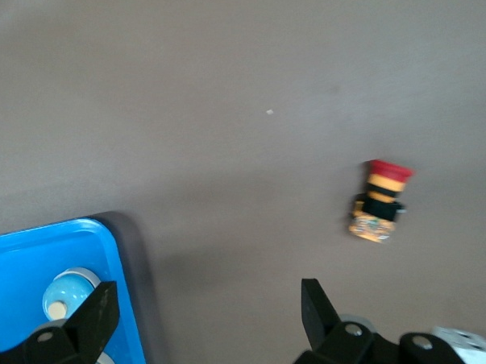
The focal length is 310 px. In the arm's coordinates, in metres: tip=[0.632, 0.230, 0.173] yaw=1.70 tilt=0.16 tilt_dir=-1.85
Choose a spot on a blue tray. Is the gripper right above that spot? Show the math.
Blue tray: at (14, 266)
Spot straight below the gripper: (242, 218)
Gap right in the image ≈ -0.278 m
Gap up in the image ≈ -0.064 m
Image right, in the arm's axes = (cos(yaw), sin(yaw)) = (cos(1.70), sin(1.70)) = (-0.129, 0.992)
Image up, in the arm's axes = (-sin(yaw), cos(yaw)) = (-0.992, -0.129)
Move = gap right * image right + gap up * image up = -0.278 * (-0.129, 0.992) + (-0.064) * (-0.992, -0.129) = (0.099, -0.268) m
New position = tip + move = (0.632, 0.230) + (0.099, -0.268) = (0.731, -0.038) m
Distance to move = sqrt(0.099^2 + (-0.268)^2) = 0.286 m
Lined up (within 0.02 m)? 0.286 >= 0.02, so no
